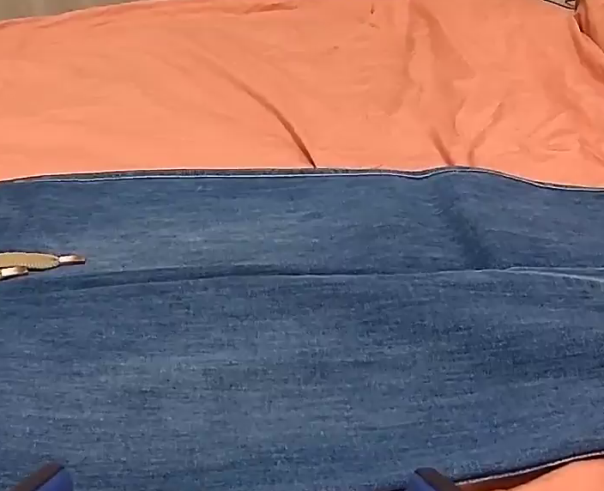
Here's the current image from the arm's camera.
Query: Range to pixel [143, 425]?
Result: 15.0 inches
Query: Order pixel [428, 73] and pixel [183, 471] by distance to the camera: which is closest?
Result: Pixel [183, 471]
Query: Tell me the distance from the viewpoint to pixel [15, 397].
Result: 15.0 inches
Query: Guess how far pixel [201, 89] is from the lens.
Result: 32.2 inches
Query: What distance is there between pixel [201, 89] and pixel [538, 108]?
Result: 17.4 inches
